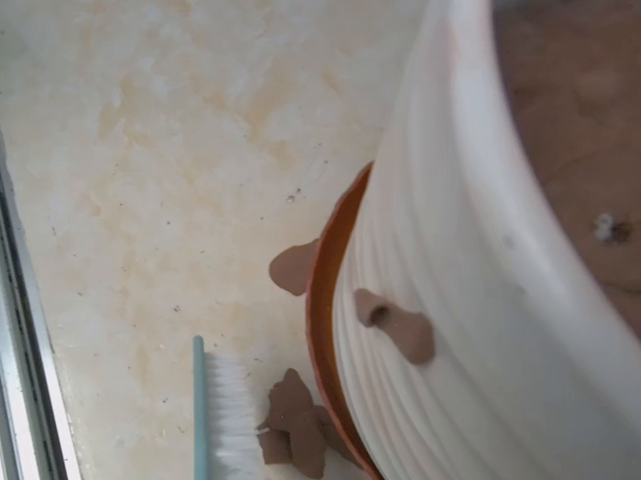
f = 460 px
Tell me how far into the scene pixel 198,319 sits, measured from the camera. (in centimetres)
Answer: 23.8 centimetres from the camera.
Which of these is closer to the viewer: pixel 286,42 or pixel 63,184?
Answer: pixel 63,184
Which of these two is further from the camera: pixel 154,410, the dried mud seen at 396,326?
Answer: It would be pixel 154,410.
